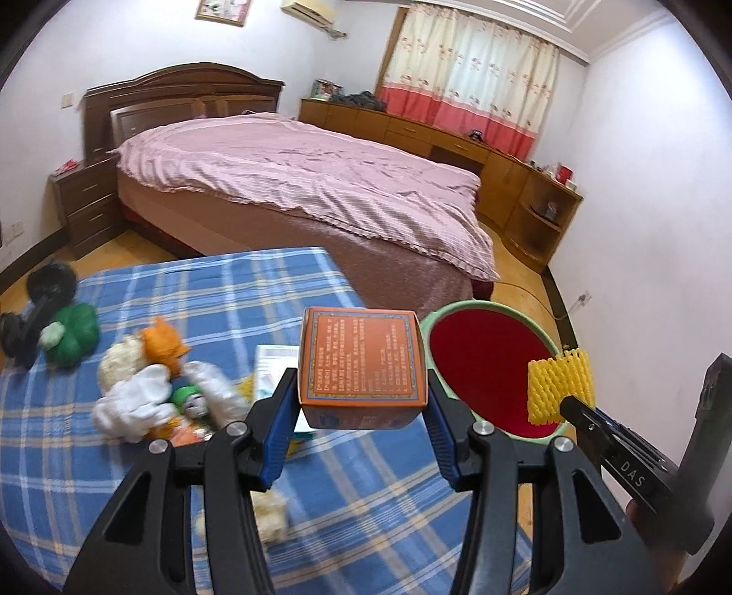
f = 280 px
How far does the camera sit from the spot at pixel (460, 190)? In meters, please. Return JSON.
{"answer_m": 1.34}

Checking: how far is the spot at pixel (412, 273) from the spot at pixel (460, 190)? In meters, please. Return JSON.
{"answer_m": 0.85}

depth of the spot at pixel (127, 287)
In meters, please. Return JSON.
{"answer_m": 0.29}

Which one is closer up, the spot at pixel (430, 504) or the spot at pixel (412, 273)? Return JSON.
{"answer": "spot at pixel (430, 504)"}

Checking: how far is the spot at pixel (588, 235) from my camera right now? In meters, please. Return JSON.
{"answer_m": 1.44}

hey which is further back, the spot at pixel (386, 127) or the spot at pixel (444, 184)
Return JSON.
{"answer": "spot at pixel (386, 127)"}

Not the pixel distance, the real one: how far is the spot at pixel (430, 504) from the spot at pixel (588, 235)? In meters, please. Return JSON.
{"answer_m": 2.06}

